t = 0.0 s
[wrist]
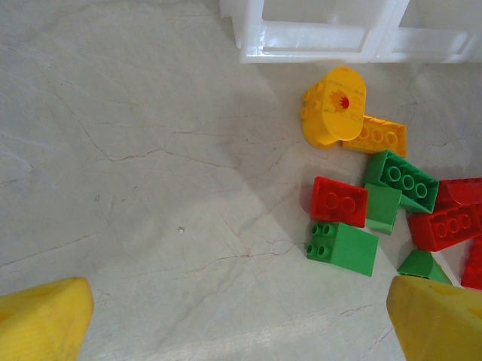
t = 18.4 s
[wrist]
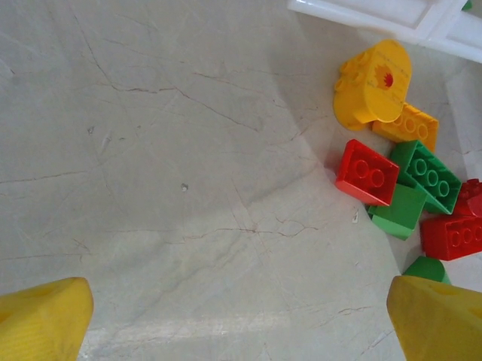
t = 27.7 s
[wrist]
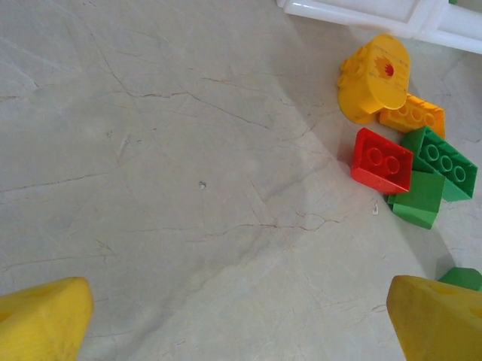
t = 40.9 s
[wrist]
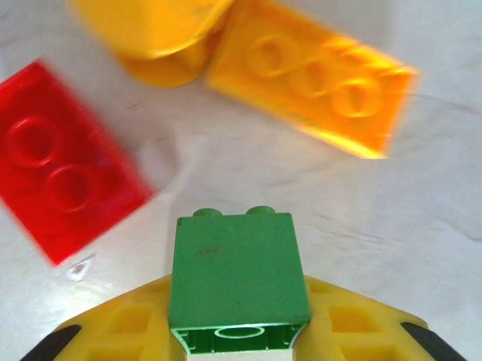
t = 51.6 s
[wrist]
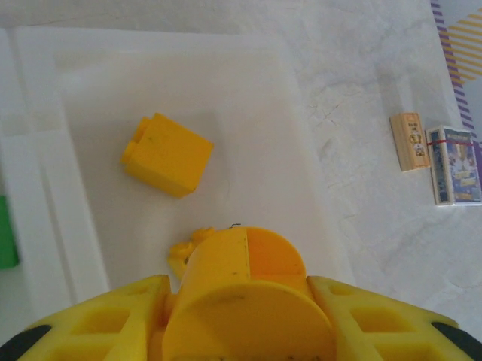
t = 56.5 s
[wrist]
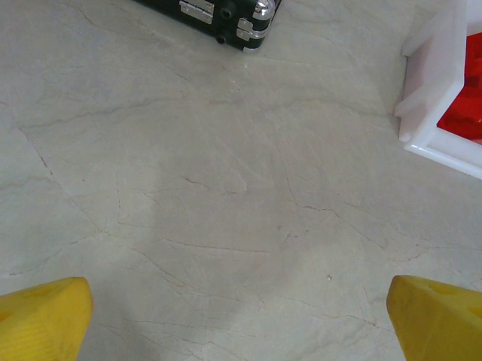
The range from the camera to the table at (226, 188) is 26cm.
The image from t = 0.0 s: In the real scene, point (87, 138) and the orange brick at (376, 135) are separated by 24cm, point to point.
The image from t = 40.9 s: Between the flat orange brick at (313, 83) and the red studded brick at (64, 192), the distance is 8cm.
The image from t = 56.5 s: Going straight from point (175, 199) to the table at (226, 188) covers 5cm.
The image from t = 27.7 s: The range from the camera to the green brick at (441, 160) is 24cm.
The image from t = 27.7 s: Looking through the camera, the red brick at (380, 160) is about 21cm away.
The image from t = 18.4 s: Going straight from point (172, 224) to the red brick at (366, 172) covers 14cm.
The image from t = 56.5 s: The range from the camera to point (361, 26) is 35cm.
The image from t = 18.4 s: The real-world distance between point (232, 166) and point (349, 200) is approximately 10cm.
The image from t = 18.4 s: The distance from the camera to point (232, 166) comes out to 19cm.
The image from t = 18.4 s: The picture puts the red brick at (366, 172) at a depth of 21cm.
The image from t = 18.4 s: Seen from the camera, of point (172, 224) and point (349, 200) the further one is point (349, 200).
